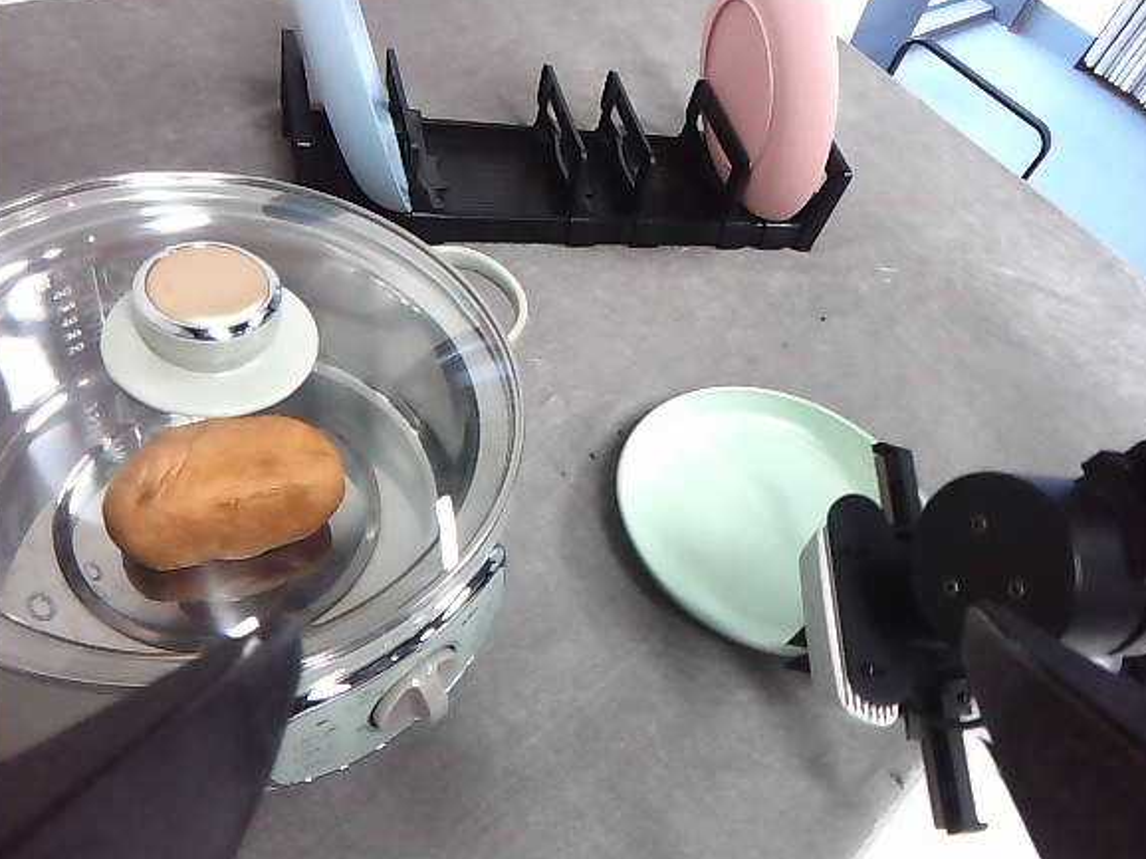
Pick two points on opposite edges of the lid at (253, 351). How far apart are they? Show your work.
Physical span ≈ 20.1 cm
Edge pixels: (253, 179), (253, 613)
Span in pixels = 613 − 179 = 434 px
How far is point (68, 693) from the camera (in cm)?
28.2
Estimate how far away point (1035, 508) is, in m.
0.279
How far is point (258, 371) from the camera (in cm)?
32.2
